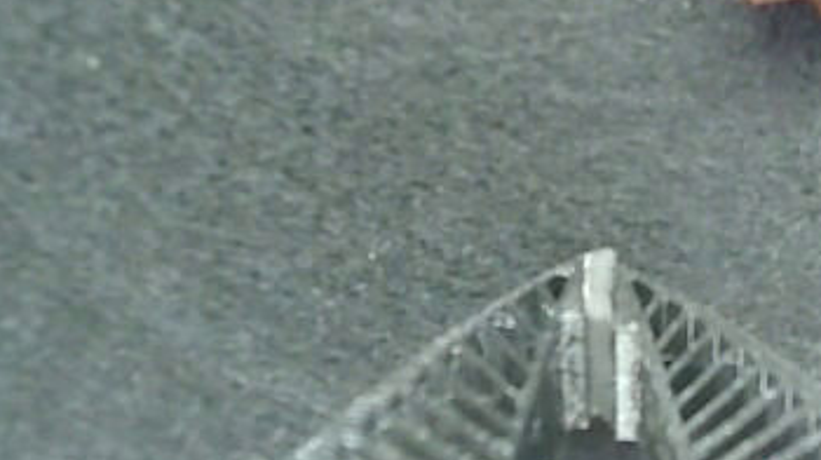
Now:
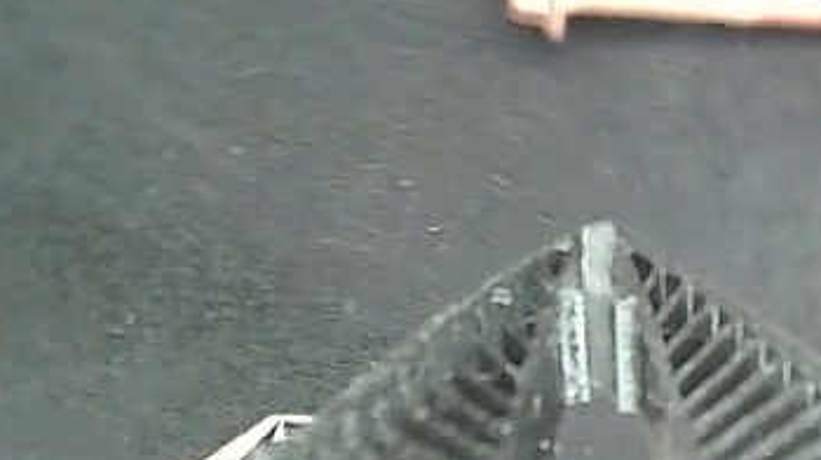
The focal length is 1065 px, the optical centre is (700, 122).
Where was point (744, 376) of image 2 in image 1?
on the gripper
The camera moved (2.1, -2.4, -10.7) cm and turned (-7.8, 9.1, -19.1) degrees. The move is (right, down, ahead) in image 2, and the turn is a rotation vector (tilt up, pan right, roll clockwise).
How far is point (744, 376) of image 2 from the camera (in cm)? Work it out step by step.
In image 1: it moves with the camera, so can't triangulate
Estimated depth ≈ 10.3 cm
